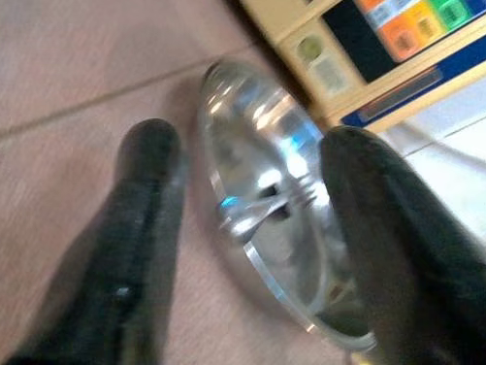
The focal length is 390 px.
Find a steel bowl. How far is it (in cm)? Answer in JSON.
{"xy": [268, 210], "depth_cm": 22.2}
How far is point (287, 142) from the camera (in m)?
0.264
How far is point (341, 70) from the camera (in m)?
0.331
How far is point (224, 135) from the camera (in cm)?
22.2
